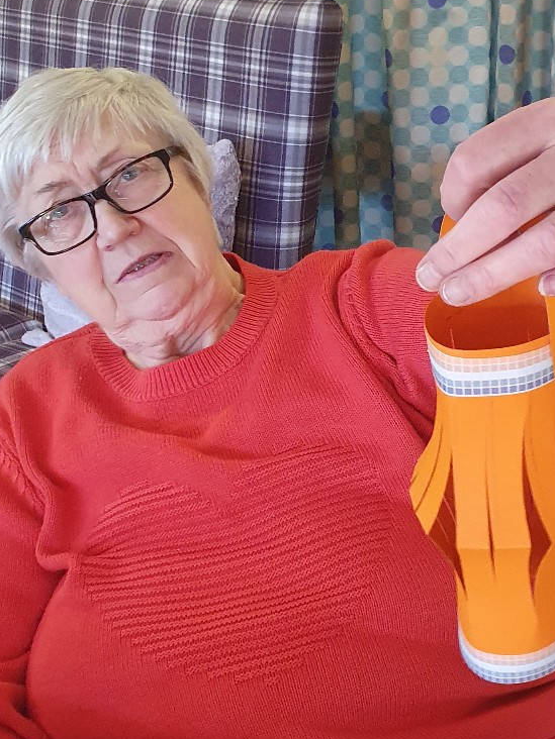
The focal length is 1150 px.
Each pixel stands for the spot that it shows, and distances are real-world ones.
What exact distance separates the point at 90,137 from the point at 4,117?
0.38 feet

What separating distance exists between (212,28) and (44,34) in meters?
0.43

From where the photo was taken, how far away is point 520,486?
0.64 meters

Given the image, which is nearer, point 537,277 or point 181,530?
point 537,277

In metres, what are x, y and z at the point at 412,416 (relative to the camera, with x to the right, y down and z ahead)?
(0.13, 0.04, 1.08)

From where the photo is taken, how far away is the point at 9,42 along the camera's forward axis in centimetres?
251

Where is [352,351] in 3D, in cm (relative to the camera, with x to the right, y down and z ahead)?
(7, -2, 111)

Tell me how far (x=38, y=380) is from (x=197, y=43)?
1201 millimetres

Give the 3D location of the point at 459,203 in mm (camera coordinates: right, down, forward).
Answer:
(113, -103, 710)

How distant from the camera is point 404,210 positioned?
8.05 feet

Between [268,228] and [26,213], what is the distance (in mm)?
977

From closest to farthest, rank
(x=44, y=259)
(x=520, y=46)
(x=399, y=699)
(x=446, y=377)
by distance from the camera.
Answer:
(x=446, y=377), (x=399, y=699), (x=44, y=259), (x=520, y=46)

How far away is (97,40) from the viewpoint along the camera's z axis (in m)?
2.38

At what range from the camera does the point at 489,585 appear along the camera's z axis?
0.70 metres

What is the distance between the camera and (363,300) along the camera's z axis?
1.14 metres

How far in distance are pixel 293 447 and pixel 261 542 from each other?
0.09 m

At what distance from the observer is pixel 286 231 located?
7.19 ft

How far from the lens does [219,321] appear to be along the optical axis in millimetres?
1271

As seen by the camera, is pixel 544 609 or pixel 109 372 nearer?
pixel 544 609

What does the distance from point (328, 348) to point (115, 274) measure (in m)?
0.26

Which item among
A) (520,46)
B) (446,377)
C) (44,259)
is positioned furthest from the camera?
(520,46)

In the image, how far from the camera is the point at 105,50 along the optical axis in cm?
237

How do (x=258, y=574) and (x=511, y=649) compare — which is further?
(x=258, y=574)
